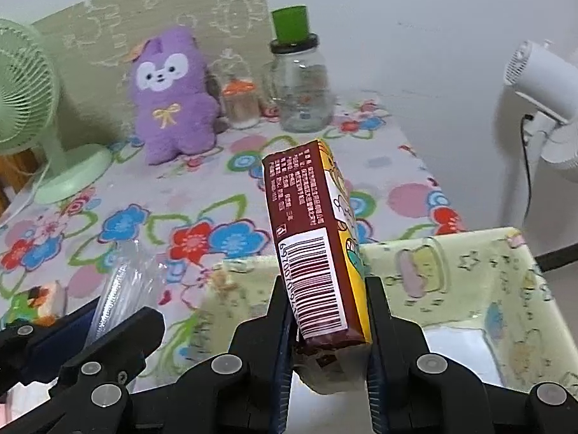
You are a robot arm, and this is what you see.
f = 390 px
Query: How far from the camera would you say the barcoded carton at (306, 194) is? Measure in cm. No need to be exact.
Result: 12
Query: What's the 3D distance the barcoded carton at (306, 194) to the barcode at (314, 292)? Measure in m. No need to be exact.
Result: 0.03
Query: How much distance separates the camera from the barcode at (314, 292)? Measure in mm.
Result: 94
